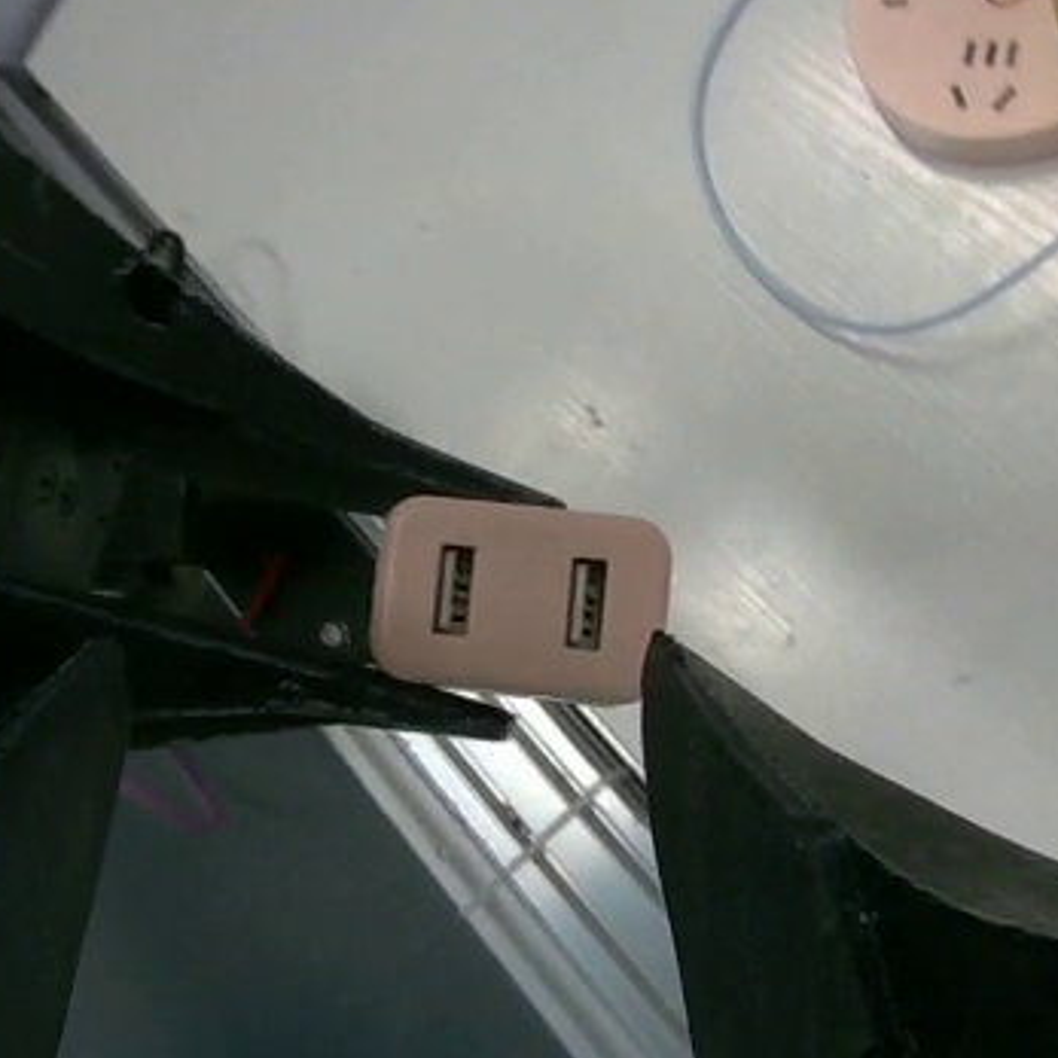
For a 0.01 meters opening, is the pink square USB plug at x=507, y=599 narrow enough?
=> Nope
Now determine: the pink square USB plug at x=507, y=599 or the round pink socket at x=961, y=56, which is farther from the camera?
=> The round pink socket
